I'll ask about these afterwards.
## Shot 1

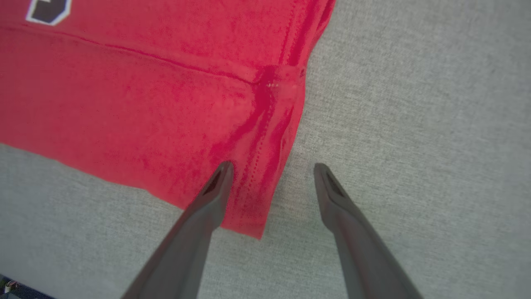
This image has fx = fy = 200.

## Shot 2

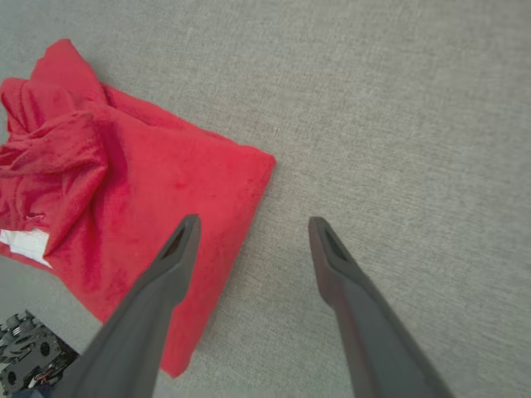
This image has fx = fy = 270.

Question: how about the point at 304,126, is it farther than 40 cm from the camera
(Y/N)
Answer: N.

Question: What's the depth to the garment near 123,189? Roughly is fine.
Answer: 16 cm.

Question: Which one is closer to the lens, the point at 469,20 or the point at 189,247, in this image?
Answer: The point at 189,247.

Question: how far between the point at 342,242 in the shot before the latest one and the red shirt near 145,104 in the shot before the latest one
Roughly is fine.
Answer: 12 cm.

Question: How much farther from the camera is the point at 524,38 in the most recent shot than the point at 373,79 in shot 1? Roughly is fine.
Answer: 5 cm.

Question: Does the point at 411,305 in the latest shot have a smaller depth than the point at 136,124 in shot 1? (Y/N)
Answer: N.

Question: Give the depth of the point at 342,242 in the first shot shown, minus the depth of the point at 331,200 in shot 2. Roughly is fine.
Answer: -10 cm.

